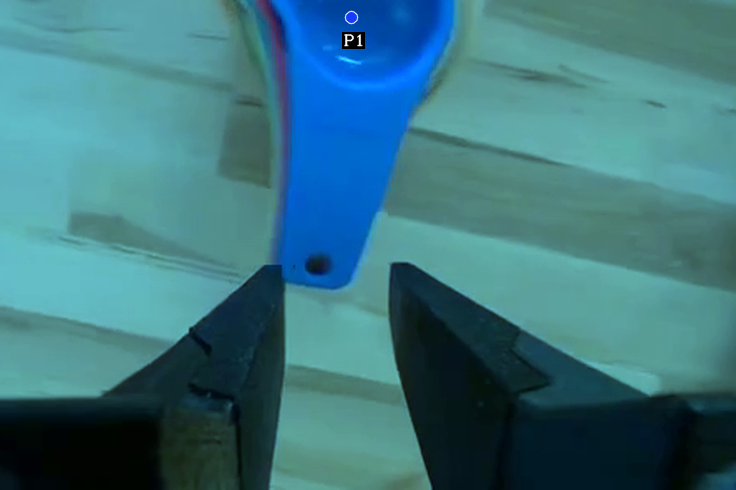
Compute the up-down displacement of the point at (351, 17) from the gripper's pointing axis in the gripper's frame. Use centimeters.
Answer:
The up/down offset of the point at (351, 17) from the tool axis, in the end effector's frame, is 4.8 centimetres up.
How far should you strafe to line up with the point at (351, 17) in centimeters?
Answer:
The lateral shift required before the jaws line up with the point at (351, 17) is 1.0 centimetres right.
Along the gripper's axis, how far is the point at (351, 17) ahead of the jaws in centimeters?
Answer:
To be level with the point at (351, 17), the gripper must still advance 9.1 centimetres.
